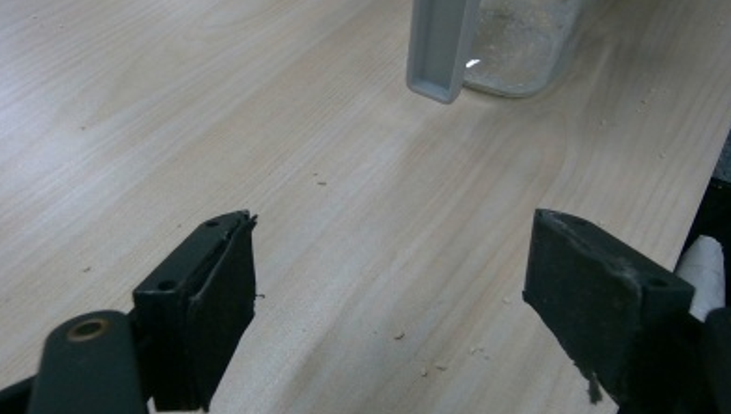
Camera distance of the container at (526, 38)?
21.9 cm
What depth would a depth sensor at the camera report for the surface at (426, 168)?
17.2 cm
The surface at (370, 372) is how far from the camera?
12.8 cm
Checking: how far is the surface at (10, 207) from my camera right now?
16.9 cm
